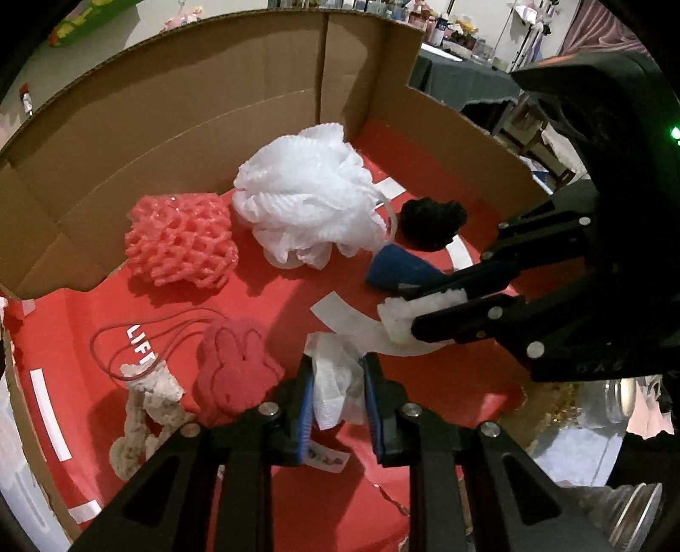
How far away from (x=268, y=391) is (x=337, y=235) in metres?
0.084

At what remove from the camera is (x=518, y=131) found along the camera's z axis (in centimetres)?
170.3

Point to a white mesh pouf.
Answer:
(310, 208)

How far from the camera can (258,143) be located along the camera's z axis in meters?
0.166

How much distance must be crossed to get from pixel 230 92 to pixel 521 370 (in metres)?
0.270

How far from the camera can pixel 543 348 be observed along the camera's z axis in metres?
0.070

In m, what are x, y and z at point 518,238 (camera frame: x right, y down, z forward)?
(0.095, -0.030, 0.114)

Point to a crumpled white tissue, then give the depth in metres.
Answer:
[332, 382], 0.101 metres

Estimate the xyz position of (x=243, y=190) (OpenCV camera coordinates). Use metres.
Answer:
(-0.054, -0.058, 0.129)

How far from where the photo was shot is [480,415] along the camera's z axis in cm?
13.5

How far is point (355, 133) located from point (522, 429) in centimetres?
28.0

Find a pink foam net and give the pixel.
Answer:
(181, 242)

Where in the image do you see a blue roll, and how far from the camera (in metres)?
(400,272), 0.153 metres

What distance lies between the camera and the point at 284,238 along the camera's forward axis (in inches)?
4.82

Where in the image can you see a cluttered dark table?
(463, 81)

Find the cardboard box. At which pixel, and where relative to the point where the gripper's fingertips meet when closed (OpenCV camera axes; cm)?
(264, 111), offset (-5.4, -16.4, 1.4)

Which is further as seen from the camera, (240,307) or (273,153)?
(240,307)

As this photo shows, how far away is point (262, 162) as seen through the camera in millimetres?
124

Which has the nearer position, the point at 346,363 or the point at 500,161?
the point at 346,363

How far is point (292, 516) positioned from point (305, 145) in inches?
7.78

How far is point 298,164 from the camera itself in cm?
11.6

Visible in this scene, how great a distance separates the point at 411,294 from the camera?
5.98 inches
